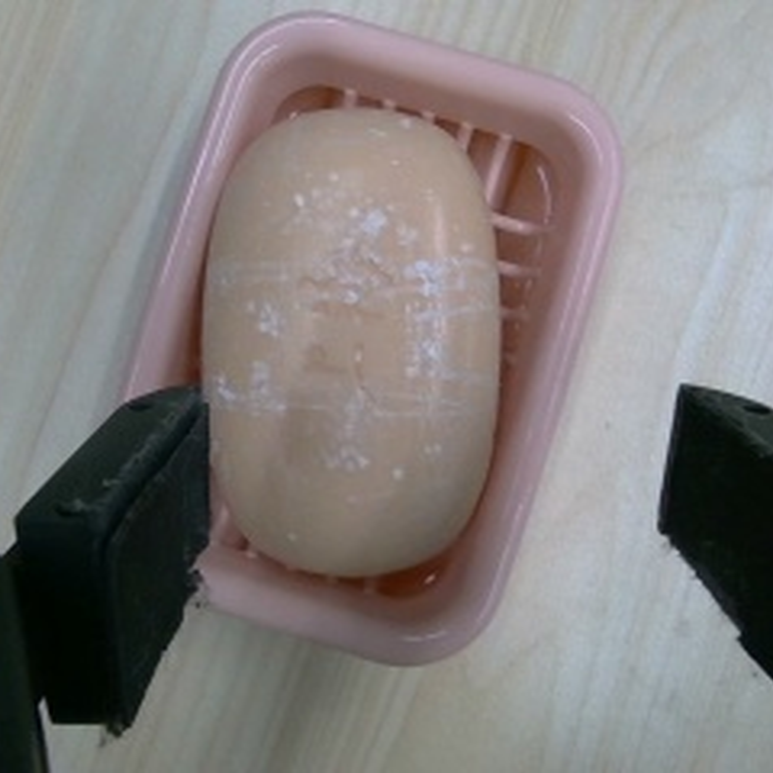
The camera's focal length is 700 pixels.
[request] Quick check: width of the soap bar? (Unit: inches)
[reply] Approximately 2.2 in.
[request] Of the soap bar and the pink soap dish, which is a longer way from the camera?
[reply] The pink soap dish.
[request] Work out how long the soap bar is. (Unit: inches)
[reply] Approximately 3.5 in.
